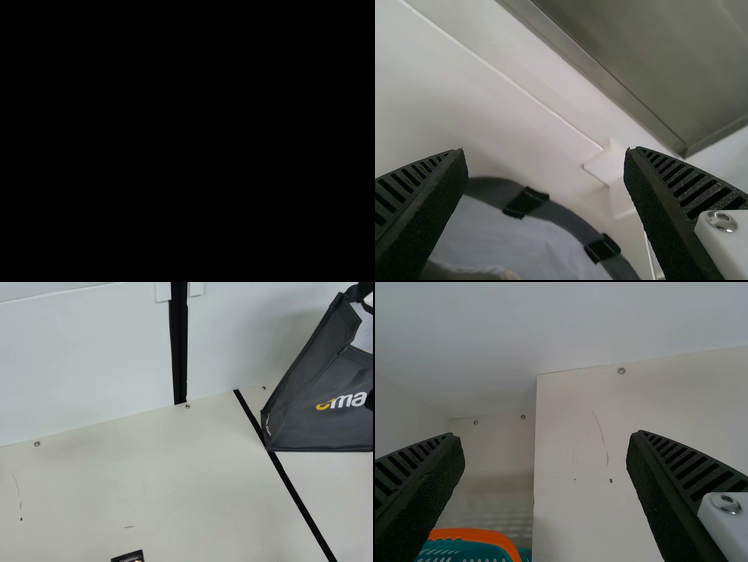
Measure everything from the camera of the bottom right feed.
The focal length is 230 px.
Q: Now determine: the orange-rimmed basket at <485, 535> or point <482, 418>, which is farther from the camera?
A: point <482, 418>
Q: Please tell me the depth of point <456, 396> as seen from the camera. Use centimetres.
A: 55.2 centimetres
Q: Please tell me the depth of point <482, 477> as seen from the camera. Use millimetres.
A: 568 millimetres
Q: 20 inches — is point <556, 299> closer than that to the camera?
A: yes
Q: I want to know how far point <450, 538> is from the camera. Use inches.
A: 12.8 inches
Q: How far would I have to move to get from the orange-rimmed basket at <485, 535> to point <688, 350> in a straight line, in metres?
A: 0.462 metres
